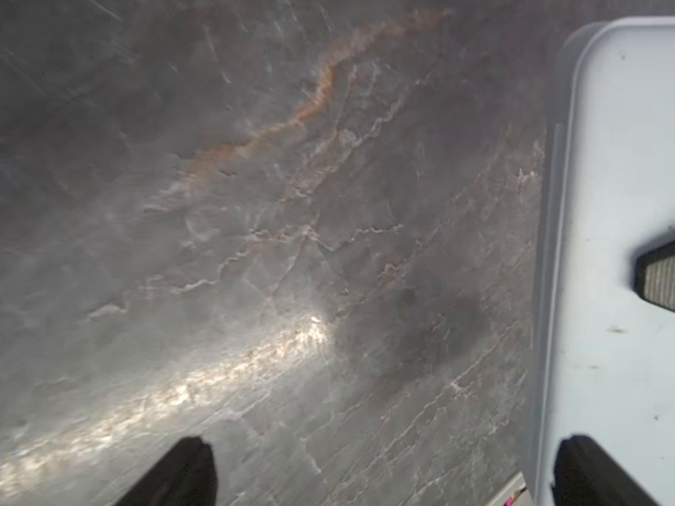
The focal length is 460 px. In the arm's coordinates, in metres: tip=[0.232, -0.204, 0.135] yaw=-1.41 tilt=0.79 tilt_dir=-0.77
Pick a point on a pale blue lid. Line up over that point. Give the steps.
Pale blue lid: at (657, 118)
Going straight down, the gripper lands at: (196, 326)
Gap right in the picture: about 0.099 m
Gap up in the picture: about 0.073 m
Picture right, in the arm's axes = (cos(yaw), sin(yaw)) = (cos(-1.41), sin(-1.41)) = (0.160, -0.987)
Picture up, in the arm's axes = (-sin(yaw), cos(yaw)) = (0.987, 0.160)
Move = gap right * picture right + gap up * picture up = 0.099 * (0.160, -0.987) + 0.073 * (0.987, 0.160) = (0.088, -0.086) m
Goal = tip + move = (0.232, -0.204) + (0.088, -0.086) = (0.320, -0.290) m
Distance to move = sqrt(0.088^2 + (-0.086)^2) = 0.123 m
Lined up already (within 0.02 m)? 0.123 >= 0.02, so no
